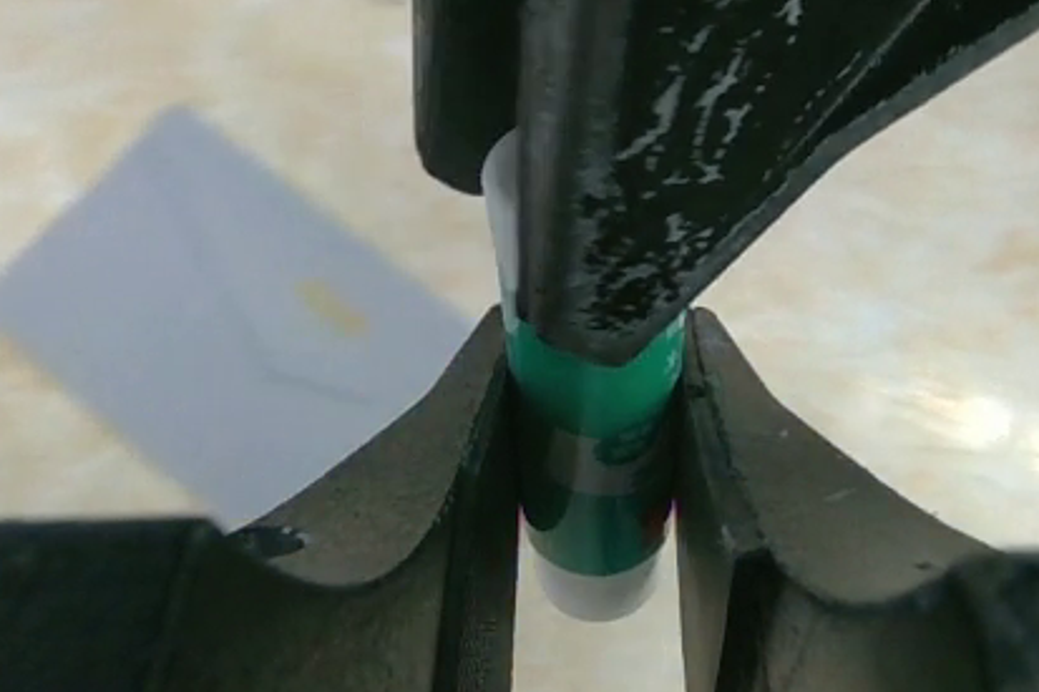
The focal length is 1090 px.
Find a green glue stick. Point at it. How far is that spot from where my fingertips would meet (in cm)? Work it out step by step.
Where the fingertips would meet: at (603, 338), depth ≈ 14.9 cm
Green glue stick: at (597, 429), depth ≈ 11.5 cm
Forward = object depth − fingertip depth = 11.5 − 14.9 = -3.4 cm
Right of the fingertips ≈ -0.1 cm
Down from the fingertips ≈ 0.5 cm
Distance = √(forward² + right² + down²) = √((-3.4)² + (-0.1)² + 0.5²) = 3.4 cm
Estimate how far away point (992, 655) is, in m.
0.038
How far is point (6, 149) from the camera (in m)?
0.440
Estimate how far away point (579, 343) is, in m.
0.101
